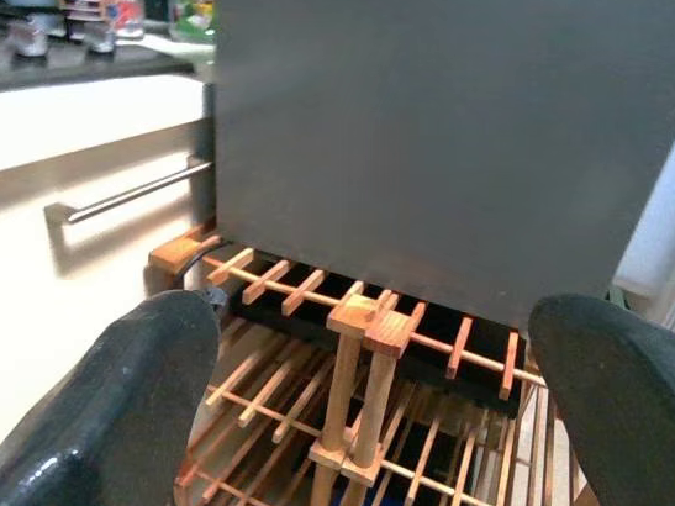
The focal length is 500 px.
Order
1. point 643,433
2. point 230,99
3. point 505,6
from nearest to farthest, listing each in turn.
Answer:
1. point 643,433
2. point 505,6
3. point 230,99

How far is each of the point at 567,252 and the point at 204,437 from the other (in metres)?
0.55

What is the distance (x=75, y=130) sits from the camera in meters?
0.41

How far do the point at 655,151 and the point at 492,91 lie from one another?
13.2 centimetres

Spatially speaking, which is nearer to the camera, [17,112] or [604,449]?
[604,449]

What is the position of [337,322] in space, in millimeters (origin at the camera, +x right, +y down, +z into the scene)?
(0, 66, 466)

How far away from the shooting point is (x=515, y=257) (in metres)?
0.46

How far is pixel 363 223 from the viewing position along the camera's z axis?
0.50 m

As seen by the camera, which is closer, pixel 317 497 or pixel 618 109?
pixel 618 109

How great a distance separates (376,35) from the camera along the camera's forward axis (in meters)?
0.42

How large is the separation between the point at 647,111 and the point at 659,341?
37.9cm

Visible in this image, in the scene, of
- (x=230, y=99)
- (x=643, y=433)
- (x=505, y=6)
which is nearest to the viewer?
(x=643, y=433)

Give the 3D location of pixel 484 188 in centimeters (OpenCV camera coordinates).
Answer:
(12.8, -5.6, 44.3)

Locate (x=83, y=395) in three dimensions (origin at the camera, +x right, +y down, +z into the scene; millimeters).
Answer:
(-31, 18, 61)

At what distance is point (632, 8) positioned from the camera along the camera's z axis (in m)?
0.36

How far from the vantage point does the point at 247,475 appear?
0.76 m

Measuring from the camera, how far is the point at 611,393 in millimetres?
76

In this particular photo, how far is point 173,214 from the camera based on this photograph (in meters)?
0.57

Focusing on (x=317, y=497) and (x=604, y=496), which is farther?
(x=317, y=497)

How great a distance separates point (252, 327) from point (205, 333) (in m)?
0.57

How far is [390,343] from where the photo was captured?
1.455 ft

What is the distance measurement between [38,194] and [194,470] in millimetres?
482

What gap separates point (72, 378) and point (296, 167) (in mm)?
446
